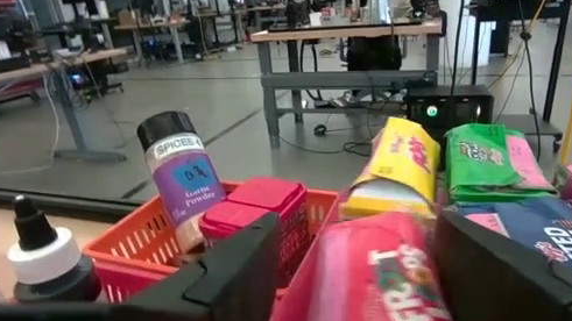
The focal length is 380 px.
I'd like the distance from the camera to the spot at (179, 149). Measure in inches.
Approximately 12 in.
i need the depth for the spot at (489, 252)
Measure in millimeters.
73 mm or so.
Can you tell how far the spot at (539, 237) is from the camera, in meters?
Somewhere near 0.12 m.
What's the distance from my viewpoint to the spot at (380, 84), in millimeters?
Somewhere near 2358 mm.
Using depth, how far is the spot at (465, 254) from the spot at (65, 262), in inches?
I get 7 in.
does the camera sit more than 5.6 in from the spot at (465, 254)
No.
